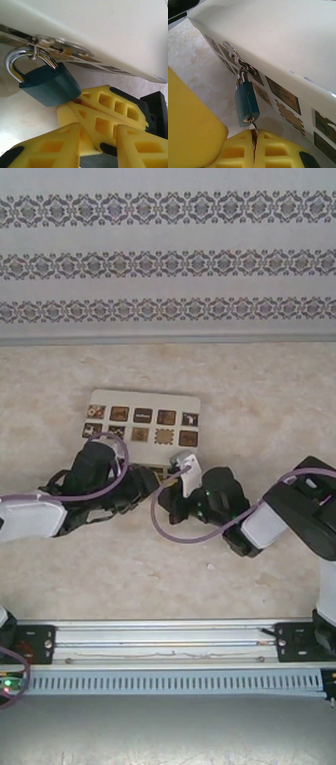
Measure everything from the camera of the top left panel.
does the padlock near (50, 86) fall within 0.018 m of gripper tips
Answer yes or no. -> No.
